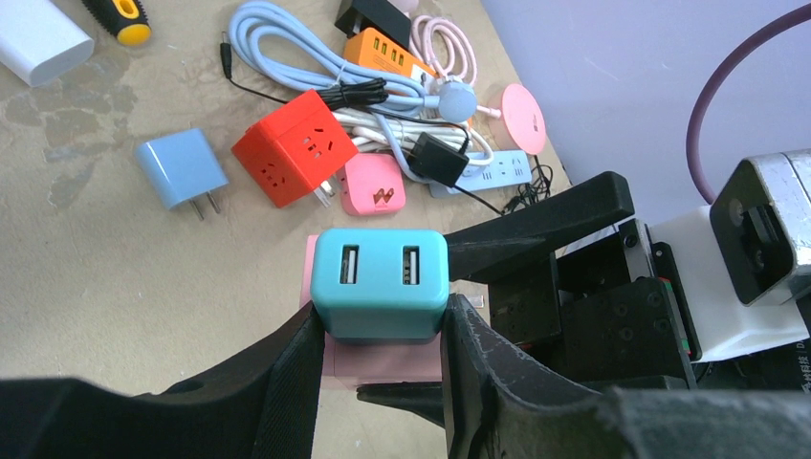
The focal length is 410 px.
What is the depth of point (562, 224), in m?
0.18
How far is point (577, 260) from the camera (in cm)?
20.7
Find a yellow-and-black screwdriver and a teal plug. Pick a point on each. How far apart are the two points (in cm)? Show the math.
Yellow-and-black screwdriver: pixel (136, 31), depth ≈ 26.3 cm
Teal plug: pixel (381, 284), depth ≈ 11.8 cm
Difference in the image plane ≈ 22.3 cm
Depth difference = 26.3 - 11.8 = 14.5 cm
Straight-line distance = √(difference in the image plane² + depth difference²) = √(22.3² + 14.5²) = 26.6 cm
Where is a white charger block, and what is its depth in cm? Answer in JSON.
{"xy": [46, 45], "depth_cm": 22.8}
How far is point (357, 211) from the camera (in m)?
0.36
